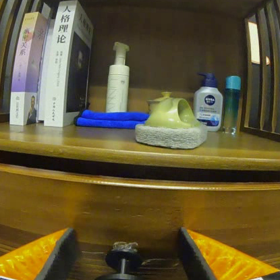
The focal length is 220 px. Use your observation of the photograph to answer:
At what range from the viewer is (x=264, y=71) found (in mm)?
410

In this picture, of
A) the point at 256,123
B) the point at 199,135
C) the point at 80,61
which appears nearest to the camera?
the point at 199,135

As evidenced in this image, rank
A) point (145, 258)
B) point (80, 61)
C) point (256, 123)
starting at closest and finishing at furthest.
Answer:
point (145, 258)
point (80, 61)
point (256, 123)

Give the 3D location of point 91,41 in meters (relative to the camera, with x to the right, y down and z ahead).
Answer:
(-0.122, -0.291, 0.511)

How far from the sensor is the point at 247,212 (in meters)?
0.139

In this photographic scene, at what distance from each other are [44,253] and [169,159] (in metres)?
0.138

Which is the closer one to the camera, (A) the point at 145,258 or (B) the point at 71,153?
(A) the point at 145,258

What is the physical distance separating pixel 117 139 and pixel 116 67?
0.766 ft

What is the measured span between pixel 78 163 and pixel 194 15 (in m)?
0.544

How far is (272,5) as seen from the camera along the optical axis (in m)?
0.320

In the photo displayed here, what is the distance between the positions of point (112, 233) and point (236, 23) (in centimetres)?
63.8

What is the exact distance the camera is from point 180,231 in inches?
5.40

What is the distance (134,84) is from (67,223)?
45.0 centimetres

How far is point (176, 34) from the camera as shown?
1.662 ft

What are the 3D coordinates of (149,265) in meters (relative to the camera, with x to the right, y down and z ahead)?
(0.008, 0.110, 0.144)

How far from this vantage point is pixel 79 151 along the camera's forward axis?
19.7 centimetres

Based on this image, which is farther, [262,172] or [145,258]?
[262,172]

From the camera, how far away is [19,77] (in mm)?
324

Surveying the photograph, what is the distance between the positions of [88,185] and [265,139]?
37.6 cm

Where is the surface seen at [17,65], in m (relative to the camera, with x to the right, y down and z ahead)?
(-0.209, -0.150, 0.320)

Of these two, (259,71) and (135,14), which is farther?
(135,14)

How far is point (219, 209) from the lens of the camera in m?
0.139

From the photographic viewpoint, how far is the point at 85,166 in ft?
0.664
